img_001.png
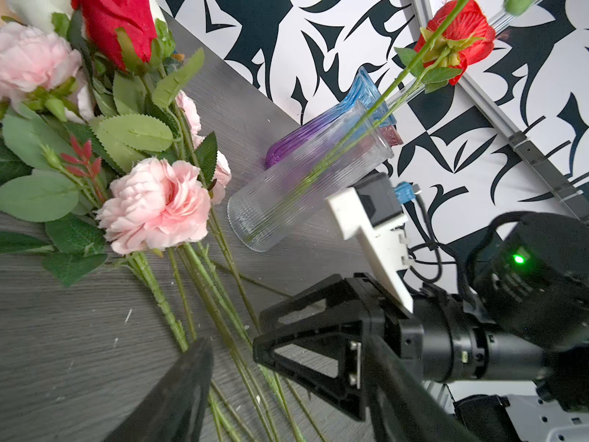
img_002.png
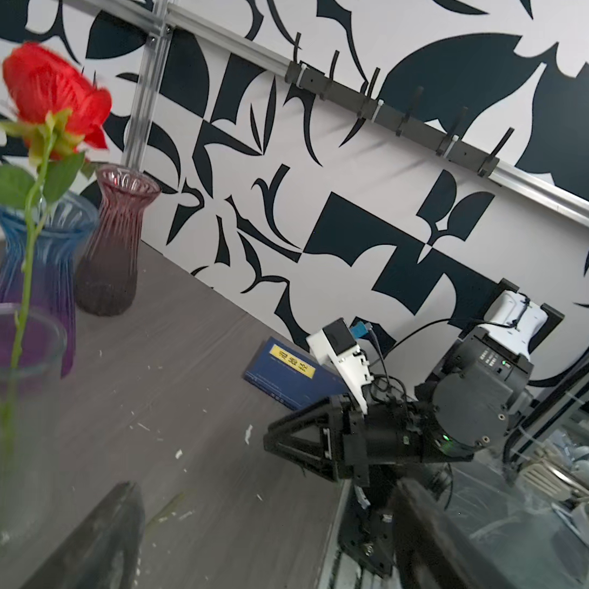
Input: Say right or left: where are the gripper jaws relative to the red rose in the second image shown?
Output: Right.
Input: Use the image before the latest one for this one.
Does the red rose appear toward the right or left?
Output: Right.
